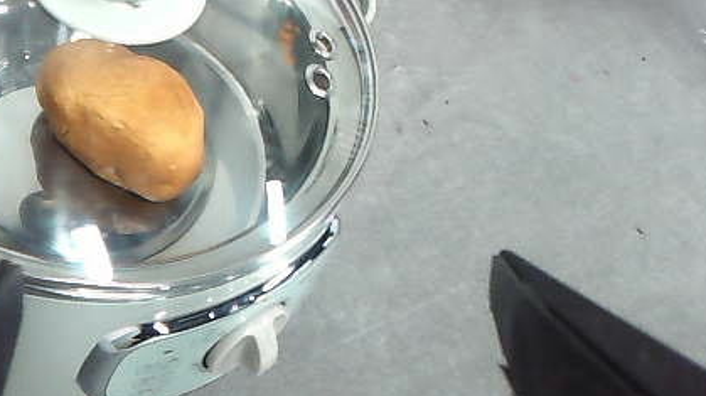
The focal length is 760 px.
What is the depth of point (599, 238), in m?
0.525
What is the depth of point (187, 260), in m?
0.281
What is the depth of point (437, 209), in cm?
49.8
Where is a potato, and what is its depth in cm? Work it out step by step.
Pixel: (128, 117)
Opposite edges: (38, 76), (203, 153)
Apparent size = sqrt((203 - 38)**2 + (153 - 76)**2) = 182 px
Actual size ~ 8.5 cm
Depth = focal length * actual size / apparent size = 760 * 8.5 / 182 = 35.5 cm
